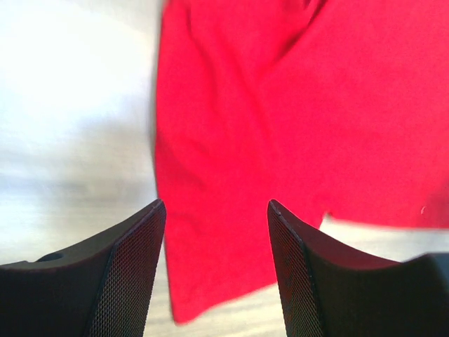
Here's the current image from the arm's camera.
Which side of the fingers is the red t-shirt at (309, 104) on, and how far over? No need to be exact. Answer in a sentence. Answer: Seen from the wrist camera, the red t-shirt is offset from the fingertips by 4in right.
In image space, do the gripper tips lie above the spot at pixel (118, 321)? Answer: Yes.
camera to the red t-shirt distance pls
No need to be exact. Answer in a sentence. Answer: The red t-shirt has a depth from the camera of 11in.
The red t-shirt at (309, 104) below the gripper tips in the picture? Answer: No.
